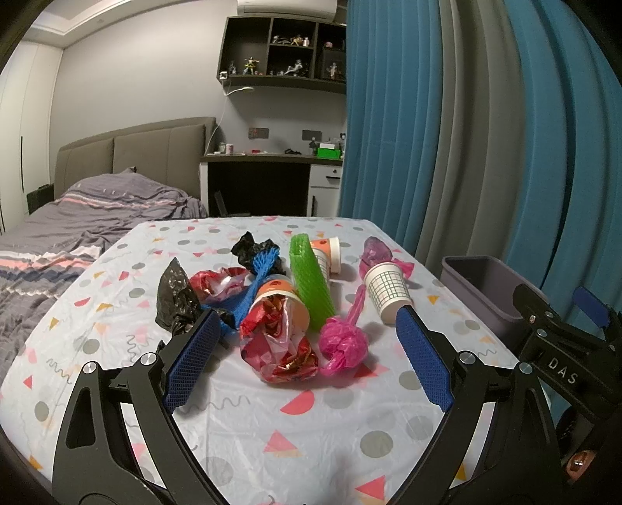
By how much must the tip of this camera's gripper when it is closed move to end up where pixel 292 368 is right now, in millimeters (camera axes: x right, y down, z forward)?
(-15, 83, 80)

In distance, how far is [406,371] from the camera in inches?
9.69

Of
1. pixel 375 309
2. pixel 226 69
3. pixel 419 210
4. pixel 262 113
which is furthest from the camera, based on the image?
pixel 262 113

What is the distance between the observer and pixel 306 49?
1.37 meters

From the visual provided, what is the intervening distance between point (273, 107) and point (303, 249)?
6.339 ft

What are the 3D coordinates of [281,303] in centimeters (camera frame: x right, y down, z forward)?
(-2.8, 5.8, 24.2)

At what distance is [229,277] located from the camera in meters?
0.34

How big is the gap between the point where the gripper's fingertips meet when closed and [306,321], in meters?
0.15

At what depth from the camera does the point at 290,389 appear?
221mm

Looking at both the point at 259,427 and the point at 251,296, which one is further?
the point at 251,296

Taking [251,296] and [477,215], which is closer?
[251,296]

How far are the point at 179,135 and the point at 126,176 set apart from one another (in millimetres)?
512

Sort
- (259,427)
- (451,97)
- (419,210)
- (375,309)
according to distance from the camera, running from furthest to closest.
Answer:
(419,210) > (451,97) > (375,309) > (259,427)

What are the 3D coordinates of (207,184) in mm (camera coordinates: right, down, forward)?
(-651, -411, 1406)

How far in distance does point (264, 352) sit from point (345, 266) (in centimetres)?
31.0

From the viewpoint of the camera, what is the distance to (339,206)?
1546mm

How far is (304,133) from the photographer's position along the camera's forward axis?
6.253 feet

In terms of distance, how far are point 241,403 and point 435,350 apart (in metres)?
0.21

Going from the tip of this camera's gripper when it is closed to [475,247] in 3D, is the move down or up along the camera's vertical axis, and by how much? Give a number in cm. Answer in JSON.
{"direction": "up", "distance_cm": 3.6}

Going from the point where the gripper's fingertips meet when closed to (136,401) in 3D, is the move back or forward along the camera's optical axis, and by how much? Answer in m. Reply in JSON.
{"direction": "back", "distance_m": 0.085}

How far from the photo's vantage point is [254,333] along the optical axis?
0.21 m

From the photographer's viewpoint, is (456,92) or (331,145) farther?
(331,145)

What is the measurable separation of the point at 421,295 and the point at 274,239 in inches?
14.56

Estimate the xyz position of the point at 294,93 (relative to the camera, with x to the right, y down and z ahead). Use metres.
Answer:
(-0.114, -1.324, 1.732)

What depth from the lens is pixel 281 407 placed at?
0.20 meters

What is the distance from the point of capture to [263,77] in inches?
55.51

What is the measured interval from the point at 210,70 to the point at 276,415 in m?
2.27
